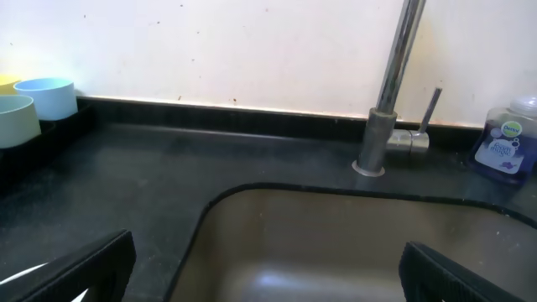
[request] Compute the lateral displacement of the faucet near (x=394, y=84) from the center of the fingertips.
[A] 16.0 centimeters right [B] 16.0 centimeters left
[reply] [A] 16.0 centimeters right
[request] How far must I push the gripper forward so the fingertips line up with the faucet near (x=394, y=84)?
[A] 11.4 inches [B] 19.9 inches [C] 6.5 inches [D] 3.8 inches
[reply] [A] 11.4 inches
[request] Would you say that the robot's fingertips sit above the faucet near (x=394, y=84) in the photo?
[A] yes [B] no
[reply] [B] no
